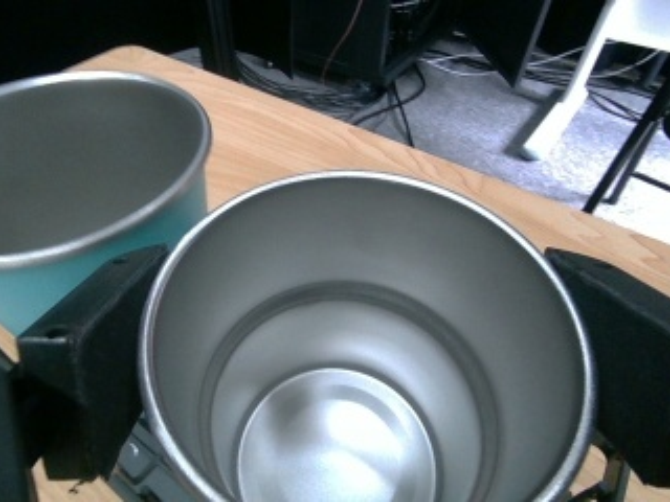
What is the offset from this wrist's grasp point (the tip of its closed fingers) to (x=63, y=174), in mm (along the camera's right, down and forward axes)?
(-99, -34, 44)

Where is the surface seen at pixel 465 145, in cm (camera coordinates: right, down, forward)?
(41.4, -33.7, 147.8)

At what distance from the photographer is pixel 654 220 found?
1.25 metres

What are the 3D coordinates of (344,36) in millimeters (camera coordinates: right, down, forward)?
(29, -699, 1482)

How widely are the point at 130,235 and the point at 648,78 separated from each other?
2.07m

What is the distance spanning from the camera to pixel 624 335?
73 mm

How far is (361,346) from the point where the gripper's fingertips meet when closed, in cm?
1.9

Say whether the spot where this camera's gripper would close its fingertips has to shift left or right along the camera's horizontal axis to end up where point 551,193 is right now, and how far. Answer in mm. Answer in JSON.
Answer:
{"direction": "right", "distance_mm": 610}

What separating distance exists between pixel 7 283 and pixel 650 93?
6.815 ft

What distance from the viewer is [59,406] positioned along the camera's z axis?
0.06 metres

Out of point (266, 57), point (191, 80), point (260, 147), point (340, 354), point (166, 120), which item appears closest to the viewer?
point (340, 354)

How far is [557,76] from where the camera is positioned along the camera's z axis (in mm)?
1765

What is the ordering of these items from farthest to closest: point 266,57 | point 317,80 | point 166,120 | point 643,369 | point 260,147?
1. point 317,80
2. point 266,57
3. point 260,147
4. point 166,120
5. point 643,369

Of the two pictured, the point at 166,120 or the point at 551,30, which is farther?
the point at 551,30

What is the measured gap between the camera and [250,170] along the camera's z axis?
0.37m

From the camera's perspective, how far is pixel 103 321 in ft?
0.21

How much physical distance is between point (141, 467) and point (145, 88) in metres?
0.16

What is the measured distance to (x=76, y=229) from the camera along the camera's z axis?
0.17 meters

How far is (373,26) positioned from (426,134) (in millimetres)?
378

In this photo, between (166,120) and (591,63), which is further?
(591,63)

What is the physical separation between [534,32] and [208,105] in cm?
126.8

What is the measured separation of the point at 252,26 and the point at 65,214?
54.25 inches

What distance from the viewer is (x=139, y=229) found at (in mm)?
102

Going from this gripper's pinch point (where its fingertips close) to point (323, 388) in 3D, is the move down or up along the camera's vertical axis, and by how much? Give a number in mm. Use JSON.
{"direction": "down", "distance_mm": 29}

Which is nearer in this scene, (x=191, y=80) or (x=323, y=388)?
(x=323, y=388)

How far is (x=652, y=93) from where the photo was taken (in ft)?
5.55

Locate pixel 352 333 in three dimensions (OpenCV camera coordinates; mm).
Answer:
(4, 21, 116)
